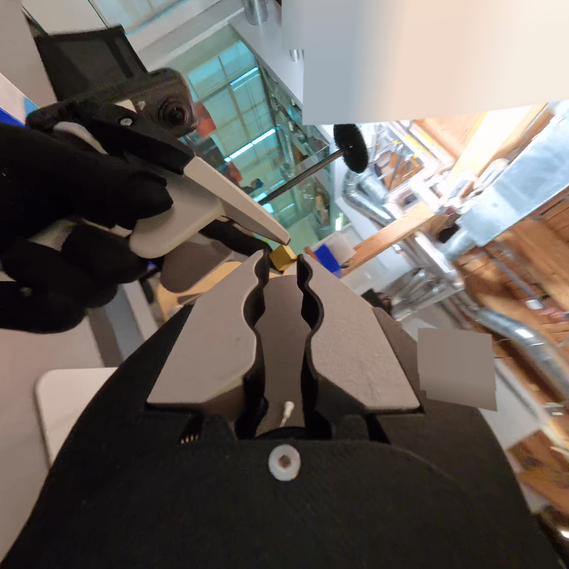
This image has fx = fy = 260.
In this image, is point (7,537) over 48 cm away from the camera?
No.
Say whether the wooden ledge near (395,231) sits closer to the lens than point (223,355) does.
No.
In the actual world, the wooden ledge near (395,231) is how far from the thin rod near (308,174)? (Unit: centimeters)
136.8 cm.
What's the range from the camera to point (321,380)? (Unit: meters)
0.070 m.
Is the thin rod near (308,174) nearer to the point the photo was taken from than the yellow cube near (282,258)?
No.
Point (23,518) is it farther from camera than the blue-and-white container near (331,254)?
No.
